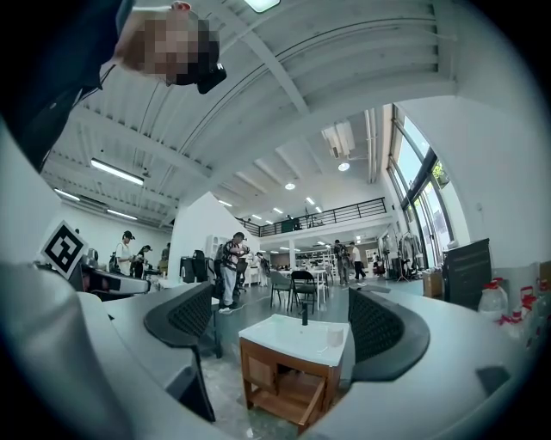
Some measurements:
Measured from the camera, the spot at (367, 183) is 5.56 m away.
Comparing the spot at (366, 119) and the spot at (237, 320), the smaller distance from the camera belongs to the spot at (237, 320).
As for the spot at (214, 206) and the spot at (184, 245), the farther away is the spot at (214, 206).
Of the two, the spot at (228, 294) and the spot at (188, 208), the farther is the spot at (188, 208).
